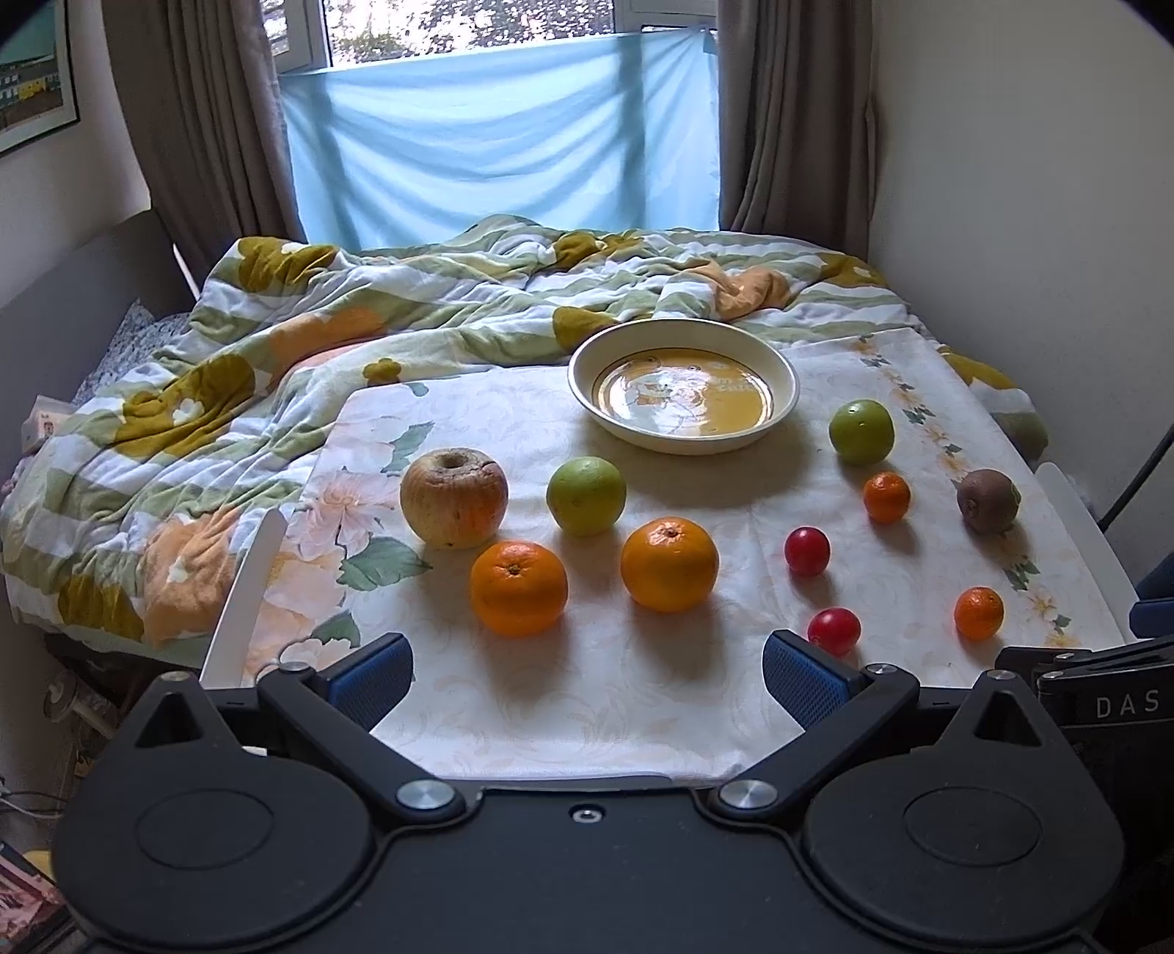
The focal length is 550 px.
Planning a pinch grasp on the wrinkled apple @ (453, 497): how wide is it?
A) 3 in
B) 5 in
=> A
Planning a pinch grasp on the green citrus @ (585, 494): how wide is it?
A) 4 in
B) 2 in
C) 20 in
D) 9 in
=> B
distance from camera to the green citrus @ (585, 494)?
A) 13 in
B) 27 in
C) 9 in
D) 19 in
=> A
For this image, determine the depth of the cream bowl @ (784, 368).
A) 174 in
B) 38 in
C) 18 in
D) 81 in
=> C
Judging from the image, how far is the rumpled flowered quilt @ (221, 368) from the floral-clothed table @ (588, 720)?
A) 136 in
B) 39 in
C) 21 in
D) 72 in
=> B
